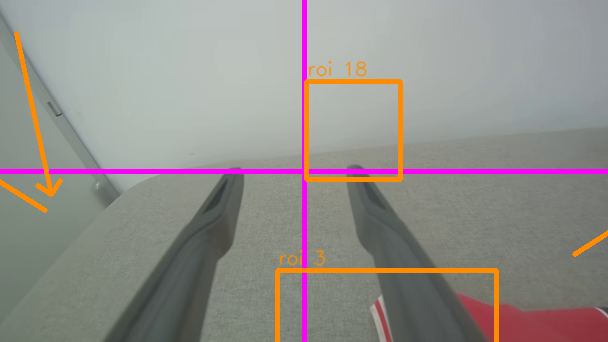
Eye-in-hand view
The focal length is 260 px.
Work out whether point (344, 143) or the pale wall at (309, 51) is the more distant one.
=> point (344, 143)
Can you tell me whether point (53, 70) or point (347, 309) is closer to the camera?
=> point (347, 309)
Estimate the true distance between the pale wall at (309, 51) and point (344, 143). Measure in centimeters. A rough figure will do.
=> 22
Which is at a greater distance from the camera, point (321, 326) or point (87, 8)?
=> point (87, 8)
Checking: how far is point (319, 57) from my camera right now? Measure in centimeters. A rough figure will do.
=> 49
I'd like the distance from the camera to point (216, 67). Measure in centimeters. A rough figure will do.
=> 52
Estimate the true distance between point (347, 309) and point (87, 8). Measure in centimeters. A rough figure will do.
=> 67
